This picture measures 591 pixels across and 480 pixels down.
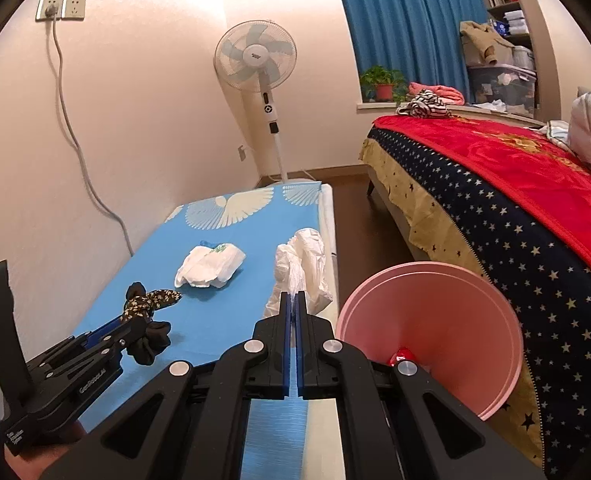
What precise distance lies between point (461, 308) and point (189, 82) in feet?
3.694

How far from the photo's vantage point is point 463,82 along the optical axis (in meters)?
1.511

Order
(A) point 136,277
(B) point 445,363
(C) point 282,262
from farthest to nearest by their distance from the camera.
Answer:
1. (A) point 136,277
2. (B) point 445,363
3. (C) point 282,262

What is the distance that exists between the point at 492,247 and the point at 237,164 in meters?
1.257

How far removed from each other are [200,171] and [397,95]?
58.26 inches

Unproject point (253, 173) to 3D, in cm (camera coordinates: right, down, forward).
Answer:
(-27.6, -43.7, 152.8)

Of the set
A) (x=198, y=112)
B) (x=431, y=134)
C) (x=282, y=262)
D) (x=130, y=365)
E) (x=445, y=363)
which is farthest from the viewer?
(x=198, y=112)

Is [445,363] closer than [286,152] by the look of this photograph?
Yes

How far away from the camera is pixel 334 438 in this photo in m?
0.149

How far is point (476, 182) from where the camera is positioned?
0.951ft

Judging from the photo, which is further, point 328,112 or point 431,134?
point 328,112

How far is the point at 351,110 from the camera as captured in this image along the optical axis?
1376mm

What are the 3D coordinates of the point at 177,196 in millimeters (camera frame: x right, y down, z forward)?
(-387, -146, 715)

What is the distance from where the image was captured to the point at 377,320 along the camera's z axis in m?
0.346

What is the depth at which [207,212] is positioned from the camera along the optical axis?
0.610m

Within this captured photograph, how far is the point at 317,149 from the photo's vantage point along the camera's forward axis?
1533mm

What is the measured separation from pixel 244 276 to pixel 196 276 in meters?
0.077

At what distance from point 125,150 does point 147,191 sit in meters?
0.140

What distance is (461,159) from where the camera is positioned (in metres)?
0.343

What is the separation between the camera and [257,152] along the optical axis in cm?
156.2

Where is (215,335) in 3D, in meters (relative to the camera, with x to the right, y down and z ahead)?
(-0.102, 0.122, 0.277)

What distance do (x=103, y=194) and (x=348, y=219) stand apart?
3.392ft

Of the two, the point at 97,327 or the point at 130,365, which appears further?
the point at 97,327
